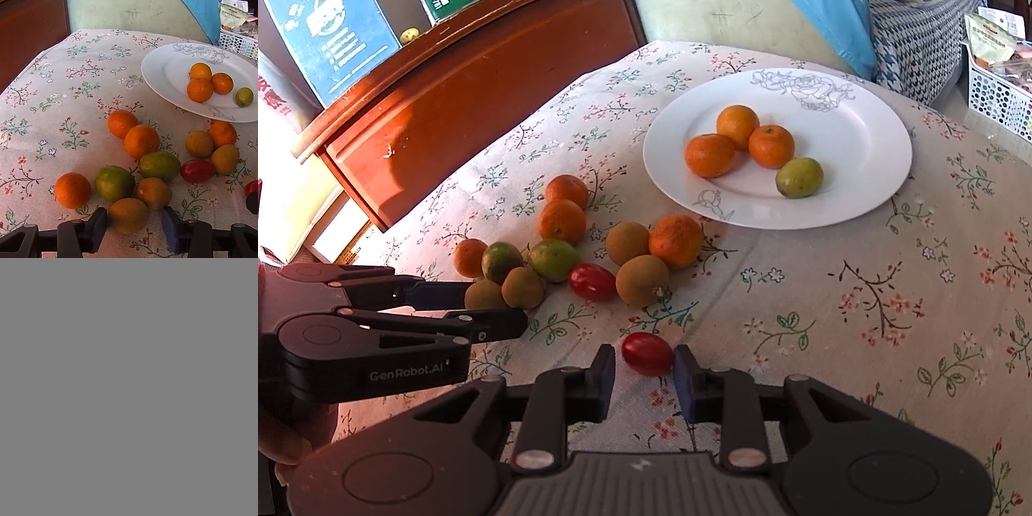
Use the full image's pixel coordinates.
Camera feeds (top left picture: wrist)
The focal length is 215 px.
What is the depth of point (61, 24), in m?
0.368
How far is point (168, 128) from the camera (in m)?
0.231
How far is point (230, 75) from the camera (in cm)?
29.8
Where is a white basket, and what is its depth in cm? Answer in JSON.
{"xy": [248, 45], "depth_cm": 100.1}
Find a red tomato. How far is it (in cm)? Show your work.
Location: (197, 171)
Edges: (196, 159), (198, 183)
Size in pixels = √((198 - 196)² + (183 - 159)²) = 24 px
True size ≈ 2.1 cm
Depth = focal length × true size / size in pixels = 215 × 2.1 / 24 = 18.8 cm
